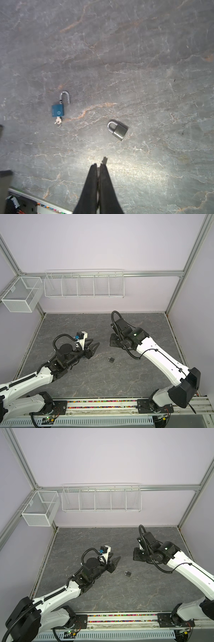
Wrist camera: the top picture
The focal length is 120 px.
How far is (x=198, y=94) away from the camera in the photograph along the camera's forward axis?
278mm

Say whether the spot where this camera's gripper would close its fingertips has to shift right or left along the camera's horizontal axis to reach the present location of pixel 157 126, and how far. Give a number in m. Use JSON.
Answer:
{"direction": "right", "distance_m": 0.127}

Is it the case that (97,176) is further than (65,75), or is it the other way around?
(65,75)

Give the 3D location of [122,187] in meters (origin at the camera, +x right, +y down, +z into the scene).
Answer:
(0.039, 0.192, 0.318)

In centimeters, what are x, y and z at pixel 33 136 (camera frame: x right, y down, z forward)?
(-25.3, 9.5, 39.5)

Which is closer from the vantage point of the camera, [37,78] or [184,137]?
[184,137]

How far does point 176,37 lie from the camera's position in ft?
0.95

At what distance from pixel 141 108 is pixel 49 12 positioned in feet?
1.40

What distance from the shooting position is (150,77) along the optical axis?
30.3 centimetres

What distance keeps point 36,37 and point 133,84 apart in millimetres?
371

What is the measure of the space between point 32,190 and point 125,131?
373 millimetres

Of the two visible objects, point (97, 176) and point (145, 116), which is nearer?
point (97, 176)

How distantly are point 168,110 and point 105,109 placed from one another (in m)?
0.15

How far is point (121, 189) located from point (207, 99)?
0.28 meters

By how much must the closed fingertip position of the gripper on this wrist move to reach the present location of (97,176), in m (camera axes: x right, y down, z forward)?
(0.002, -0.004, -0.014)

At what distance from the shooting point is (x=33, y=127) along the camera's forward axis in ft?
1.29

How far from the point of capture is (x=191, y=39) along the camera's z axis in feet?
0.93

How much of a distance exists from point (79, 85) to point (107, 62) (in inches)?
4.02

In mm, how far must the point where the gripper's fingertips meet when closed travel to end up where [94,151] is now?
254

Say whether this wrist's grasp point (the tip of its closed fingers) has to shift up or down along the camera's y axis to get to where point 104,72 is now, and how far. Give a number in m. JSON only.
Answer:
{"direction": "up", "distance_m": 0.138}

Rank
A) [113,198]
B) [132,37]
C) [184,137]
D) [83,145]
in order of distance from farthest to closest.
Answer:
[83,145] > [132,37] > [184,137] > [113,198]

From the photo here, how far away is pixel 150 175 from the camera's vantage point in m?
0.30

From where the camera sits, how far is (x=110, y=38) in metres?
0.33

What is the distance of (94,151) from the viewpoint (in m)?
0.34

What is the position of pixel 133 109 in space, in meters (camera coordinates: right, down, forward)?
(0.066, 0.006, 0.312)

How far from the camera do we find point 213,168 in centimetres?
27.1

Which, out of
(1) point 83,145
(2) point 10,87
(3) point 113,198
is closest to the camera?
(3) point 113,198
